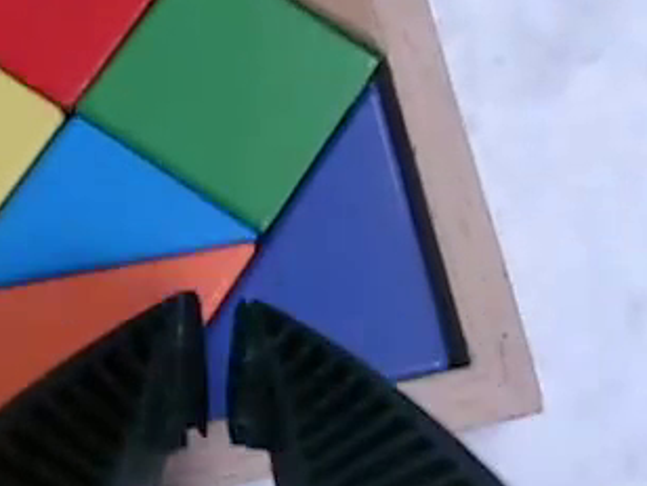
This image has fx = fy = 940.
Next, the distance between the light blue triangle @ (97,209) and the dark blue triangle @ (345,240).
1.5 inches
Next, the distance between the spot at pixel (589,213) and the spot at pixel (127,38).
3.2 inches
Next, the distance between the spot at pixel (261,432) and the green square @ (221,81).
2.2 inches
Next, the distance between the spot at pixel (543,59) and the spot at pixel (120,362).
3.7 inches
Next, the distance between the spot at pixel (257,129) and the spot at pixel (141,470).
2.3 inches
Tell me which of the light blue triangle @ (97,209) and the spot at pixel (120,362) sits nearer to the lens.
the spot at pixel (120,362)
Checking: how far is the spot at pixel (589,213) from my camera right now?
6.4 inches
